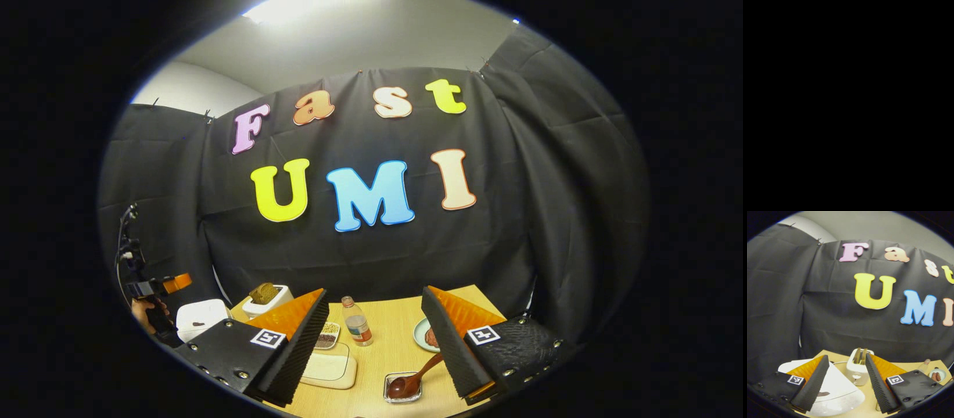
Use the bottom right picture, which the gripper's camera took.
**How far back from the lens is the spot at pixel [793, 325], in mm?**
The spot at pixel [793, 325] sits about 748 millimetres away.

**Need depth of the spot at pixel [921, 337] from the camera. (Unit: mm)**
The depth is 639 millimetres.

**Which is farther away in this picture, the tabletop at [909, 367] or the spot at pixel [800, 259]?**
I think the spot at pixel [800, 259].

**Estimate how far from the lens the spot at pixel [911, 370] is. (Unit: mm)**
Its depth is about 509 millimetres.

**From this vantage point, how far off is the spot at pixel [877, 254], in mm?**
Looks like 699 millimetres.

